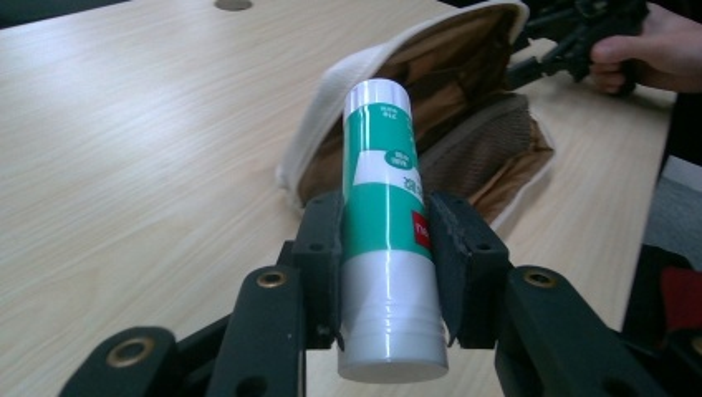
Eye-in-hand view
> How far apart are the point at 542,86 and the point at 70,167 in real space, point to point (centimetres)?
45.5 centimeters.
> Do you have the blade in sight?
No.
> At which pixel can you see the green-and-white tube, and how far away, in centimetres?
384,224, 9.2 centimeters
